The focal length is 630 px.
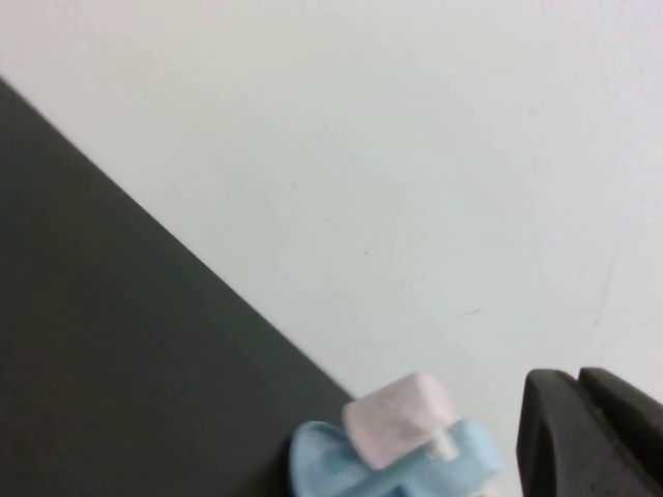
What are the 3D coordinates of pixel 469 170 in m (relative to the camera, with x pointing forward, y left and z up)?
(0.707, -0.152, 0.095)

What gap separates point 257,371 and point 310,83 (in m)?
0.327

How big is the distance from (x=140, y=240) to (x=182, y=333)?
0.119m

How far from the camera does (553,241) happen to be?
74.6 centimetres

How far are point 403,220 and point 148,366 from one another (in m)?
0.332

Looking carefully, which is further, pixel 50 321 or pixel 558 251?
pixel 558 251

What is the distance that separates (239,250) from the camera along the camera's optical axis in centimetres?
75.7

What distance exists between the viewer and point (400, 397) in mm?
630

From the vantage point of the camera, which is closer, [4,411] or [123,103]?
[4,411]

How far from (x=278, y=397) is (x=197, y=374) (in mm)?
135

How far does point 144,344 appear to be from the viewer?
581 mm

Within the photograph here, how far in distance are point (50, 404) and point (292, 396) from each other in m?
0.349

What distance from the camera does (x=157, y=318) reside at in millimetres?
626

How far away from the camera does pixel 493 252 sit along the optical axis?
2.476 ft

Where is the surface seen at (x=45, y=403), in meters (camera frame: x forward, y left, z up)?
(0.446, 0.203, -0.105)

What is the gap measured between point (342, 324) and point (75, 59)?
43.2 centimetres

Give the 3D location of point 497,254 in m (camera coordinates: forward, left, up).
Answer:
(0.756, -0.196, 0.001)

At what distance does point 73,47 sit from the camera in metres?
0.638

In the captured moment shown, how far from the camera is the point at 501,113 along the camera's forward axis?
67.6 centimetres

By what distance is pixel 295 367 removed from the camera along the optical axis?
2.670ft
